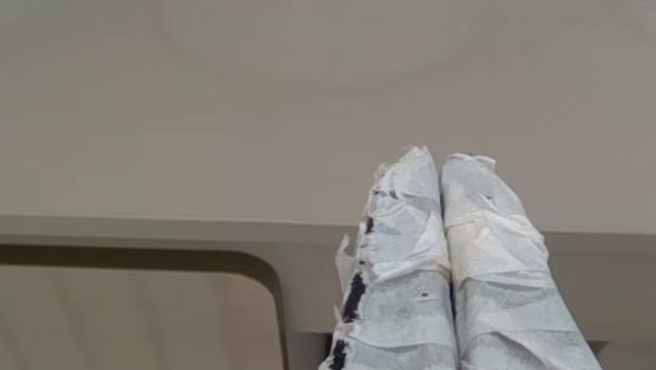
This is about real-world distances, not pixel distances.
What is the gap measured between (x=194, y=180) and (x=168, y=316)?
7.7 centimetres

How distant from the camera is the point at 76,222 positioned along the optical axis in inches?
15.47

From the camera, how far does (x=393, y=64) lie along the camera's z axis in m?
0.48

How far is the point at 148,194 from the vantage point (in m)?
0.40

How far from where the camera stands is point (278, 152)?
42.4 cm

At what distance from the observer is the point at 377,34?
50.5 cm

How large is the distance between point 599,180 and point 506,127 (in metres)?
0.06

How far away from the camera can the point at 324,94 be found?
0.46 meters

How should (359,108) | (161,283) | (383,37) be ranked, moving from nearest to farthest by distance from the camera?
(161,283)
(359,108)
(383,37)

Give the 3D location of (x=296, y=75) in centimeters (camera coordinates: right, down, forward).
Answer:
(-1.7, -6.5, 47.6)

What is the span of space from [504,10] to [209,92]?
20.4cm

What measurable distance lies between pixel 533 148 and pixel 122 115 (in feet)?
0.75

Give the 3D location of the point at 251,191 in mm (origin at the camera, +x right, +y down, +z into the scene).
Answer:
(-37, 3, 401)

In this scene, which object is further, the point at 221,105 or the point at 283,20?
the point at 283,20

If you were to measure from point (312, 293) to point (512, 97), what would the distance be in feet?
0.53

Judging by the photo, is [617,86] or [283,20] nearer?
[617,86]

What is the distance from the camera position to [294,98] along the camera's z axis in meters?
0.46

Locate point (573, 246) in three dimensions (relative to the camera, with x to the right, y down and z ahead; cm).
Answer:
(12.0, 2.9, 37.6)

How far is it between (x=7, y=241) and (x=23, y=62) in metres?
0.13

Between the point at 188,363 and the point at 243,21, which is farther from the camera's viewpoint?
the point at 243,21

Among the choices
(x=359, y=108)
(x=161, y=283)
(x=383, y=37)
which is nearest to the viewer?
(x=161, y=283)

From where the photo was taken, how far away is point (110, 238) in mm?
403

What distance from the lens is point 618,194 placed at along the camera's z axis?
0.39m
